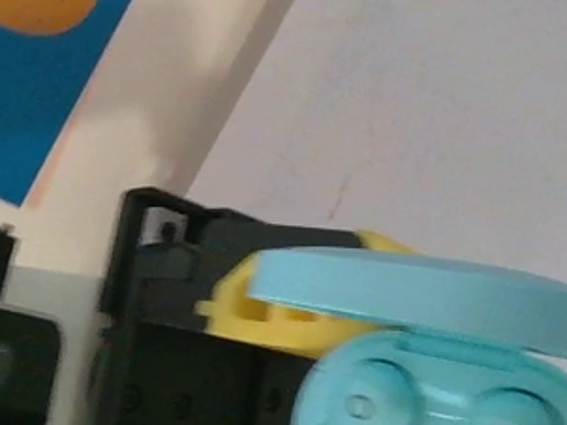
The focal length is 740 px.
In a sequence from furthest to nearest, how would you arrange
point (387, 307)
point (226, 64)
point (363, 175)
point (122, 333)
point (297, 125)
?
point (226, 64) → point (297, 125) → point (363, 175) → point (122, 333) → point (387, 307)

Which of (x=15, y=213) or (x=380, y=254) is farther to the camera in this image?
(x=15, y=213)

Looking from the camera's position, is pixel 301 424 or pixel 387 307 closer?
pixel 387 307

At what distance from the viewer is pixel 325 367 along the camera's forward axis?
0.141 meters

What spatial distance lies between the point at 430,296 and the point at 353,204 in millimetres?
496

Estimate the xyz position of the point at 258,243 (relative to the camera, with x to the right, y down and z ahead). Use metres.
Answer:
(-0.006, 0.007, 0.160)

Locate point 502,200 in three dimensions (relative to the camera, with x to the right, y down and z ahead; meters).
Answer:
(0.145, -0.008, 0.503)

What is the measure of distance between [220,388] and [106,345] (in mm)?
31

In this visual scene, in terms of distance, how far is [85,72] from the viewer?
709 mm

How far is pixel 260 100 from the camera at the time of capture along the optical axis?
2.392ft

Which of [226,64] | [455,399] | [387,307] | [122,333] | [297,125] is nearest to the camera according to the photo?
[387,307]

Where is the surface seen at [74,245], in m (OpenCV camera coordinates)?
(-0.220, 0.035, 0.758)

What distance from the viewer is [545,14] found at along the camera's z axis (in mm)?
539

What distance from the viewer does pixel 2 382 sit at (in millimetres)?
135

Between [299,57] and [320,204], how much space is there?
171 millimetres

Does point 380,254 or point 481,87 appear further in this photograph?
point 481,87

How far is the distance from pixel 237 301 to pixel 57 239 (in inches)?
24.68

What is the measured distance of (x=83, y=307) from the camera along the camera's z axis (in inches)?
7.21

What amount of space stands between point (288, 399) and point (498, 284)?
0.101 m

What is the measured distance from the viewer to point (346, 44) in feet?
2.207

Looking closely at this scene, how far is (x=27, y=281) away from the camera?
173 millimetres

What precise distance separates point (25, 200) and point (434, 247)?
40.7 cm

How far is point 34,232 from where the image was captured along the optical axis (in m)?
0.727
